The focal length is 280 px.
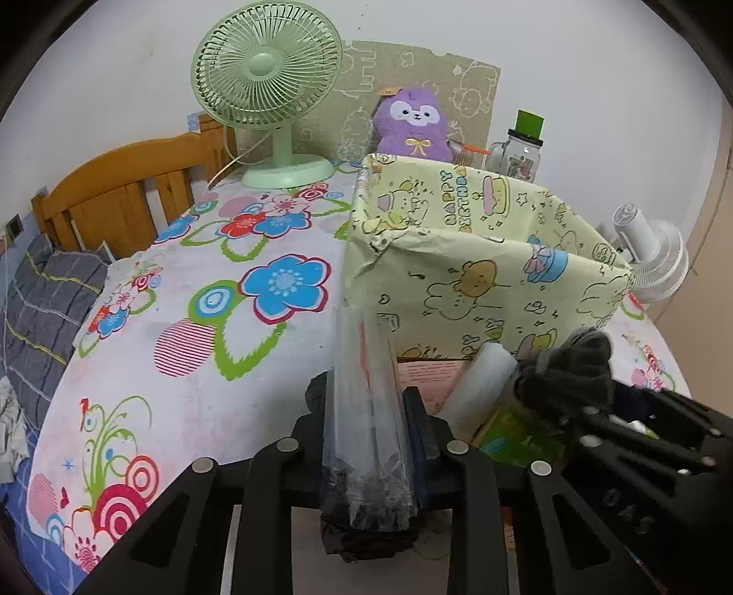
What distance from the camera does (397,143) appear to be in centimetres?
41.2

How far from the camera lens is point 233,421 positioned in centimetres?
15.0

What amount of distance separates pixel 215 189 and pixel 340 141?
0.279 m

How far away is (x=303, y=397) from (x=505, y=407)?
0.121 m

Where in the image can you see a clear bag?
(366, 412)

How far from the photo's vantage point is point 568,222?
7.79 inches

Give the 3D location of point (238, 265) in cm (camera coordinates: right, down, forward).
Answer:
(-13.0, -5.5, 25.7)

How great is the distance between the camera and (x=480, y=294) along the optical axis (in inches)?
5.47

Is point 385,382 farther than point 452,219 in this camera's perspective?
No

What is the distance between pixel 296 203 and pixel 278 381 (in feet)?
0.924

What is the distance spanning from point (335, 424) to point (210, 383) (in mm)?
125

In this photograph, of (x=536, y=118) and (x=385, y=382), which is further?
(x=536, y=118)

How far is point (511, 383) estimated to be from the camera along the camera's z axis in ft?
0.494

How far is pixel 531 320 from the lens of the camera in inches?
6.08

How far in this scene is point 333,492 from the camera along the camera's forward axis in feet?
0.226

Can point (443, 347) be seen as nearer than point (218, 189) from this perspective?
Yes

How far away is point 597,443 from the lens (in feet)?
0.214

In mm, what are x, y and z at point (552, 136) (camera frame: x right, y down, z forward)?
(441, -443, 464)
